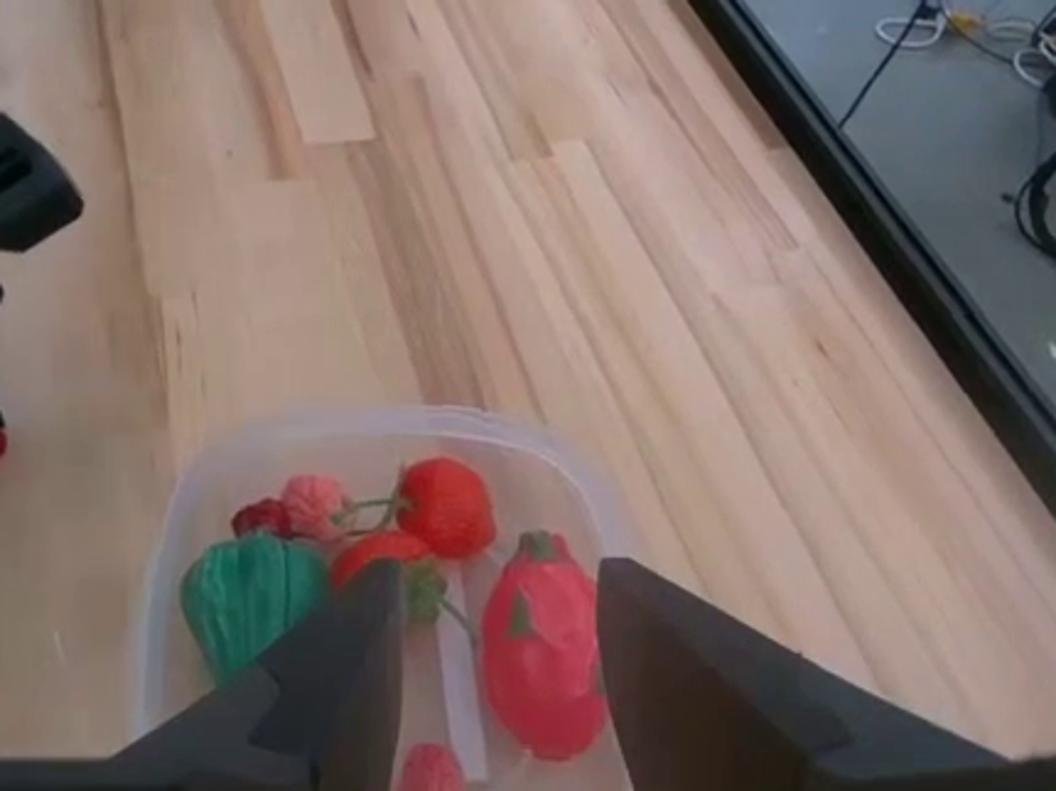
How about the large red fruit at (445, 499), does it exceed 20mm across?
yep

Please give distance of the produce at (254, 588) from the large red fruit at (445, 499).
77mm

